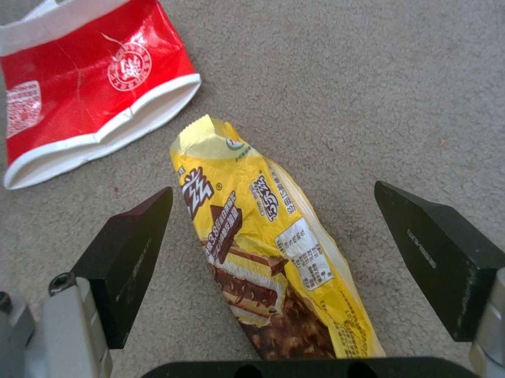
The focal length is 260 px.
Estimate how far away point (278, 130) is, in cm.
20.8
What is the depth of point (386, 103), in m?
0.208
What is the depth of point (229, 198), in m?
0.174
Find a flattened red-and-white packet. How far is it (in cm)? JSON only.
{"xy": [89, 94], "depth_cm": 21.4}
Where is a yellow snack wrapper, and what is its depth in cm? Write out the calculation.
Position in the image: (262, 247)
Edges: (215, 280), (319, 221)
Apparent span = √((319 − 215)² + (280 − 221)²) = 120 px
Real span ≈ 7.2 cm
Distance = focal length × real span / apparent span = 260 × 7.2 / 120 = 15.6 cm
